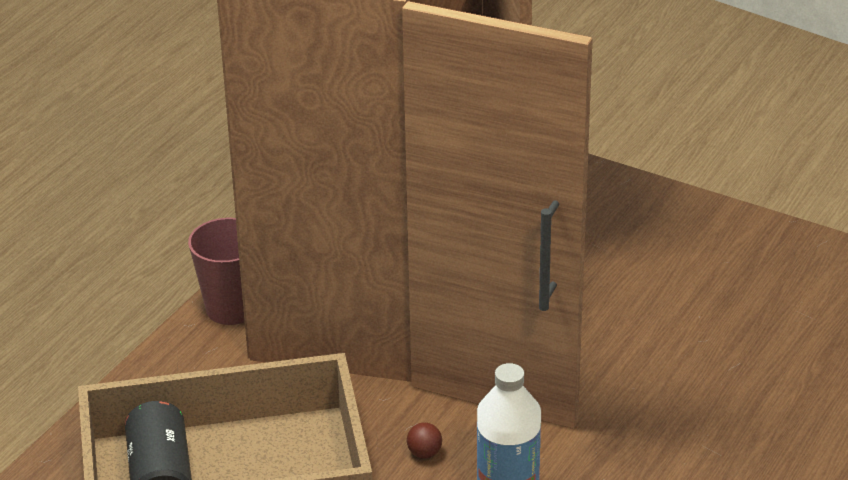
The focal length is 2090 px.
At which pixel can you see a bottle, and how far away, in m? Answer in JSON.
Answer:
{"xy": [508, 429], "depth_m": 2.181}

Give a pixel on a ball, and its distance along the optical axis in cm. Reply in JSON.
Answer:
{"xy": [424, 440], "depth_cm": 230.6}

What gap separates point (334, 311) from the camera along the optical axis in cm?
239.9

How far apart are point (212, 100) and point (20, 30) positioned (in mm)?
564

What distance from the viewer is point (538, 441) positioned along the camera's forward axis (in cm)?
221.6

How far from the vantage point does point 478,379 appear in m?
2.38

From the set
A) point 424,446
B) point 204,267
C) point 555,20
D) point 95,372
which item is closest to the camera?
point 424,446

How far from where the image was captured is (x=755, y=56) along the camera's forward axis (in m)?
4.71

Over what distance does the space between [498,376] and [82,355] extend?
1872 millimetres

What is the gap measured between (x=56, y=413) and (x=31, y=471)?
146.4 cm

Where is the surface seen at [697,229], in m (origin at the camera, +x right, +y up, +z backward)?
(0.349, 0.013, -2.667)

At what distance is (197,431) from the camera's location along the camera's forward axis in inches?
93.27

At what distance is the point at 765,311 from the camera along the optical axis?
2532 mm

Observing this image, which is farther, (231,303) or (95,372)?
(95,372)

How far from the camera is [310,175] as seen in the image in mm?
2290

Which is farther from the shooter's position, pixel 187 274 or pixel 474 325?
pixel 187 274

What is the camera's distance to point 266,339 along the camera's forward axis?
244.7 centimetres

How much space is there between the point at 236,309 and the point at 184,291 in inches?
61.40

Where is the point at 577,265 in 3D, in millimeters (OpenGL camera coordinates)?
(164, -27, -2226)
